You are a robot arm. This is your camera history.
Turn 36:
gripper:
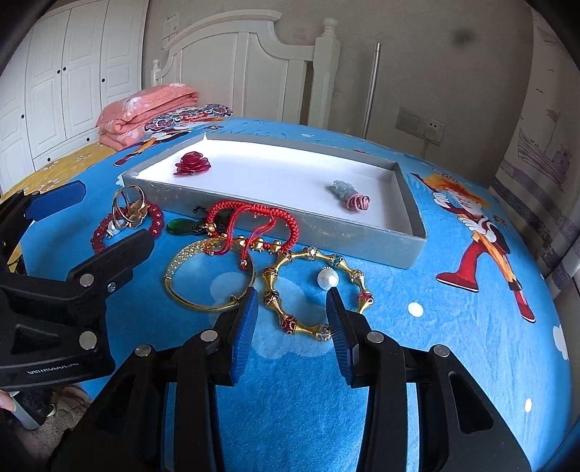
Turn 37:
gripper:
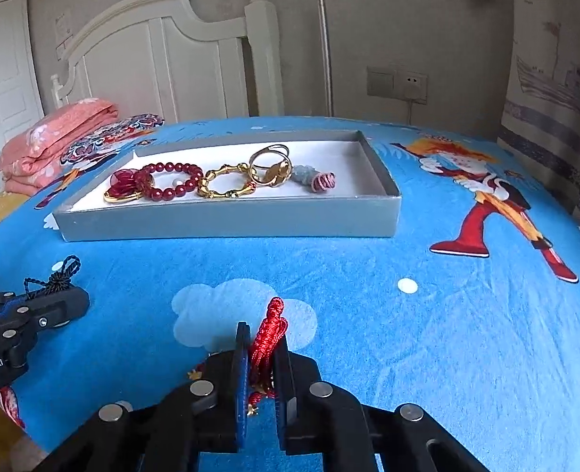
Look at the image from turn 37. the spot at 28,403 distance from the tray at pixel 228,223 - 17.8 centimeters
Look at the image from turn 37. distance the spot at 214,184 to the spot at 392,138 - 29.4 centimeters
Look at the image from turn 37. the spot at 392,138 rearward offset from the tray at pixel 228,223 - 22.1 centimeters
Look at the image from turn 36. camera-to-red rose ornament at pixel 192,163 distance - 23.9 centimeters
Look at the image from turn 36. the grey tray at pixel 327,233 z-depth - 15.8 centimeters
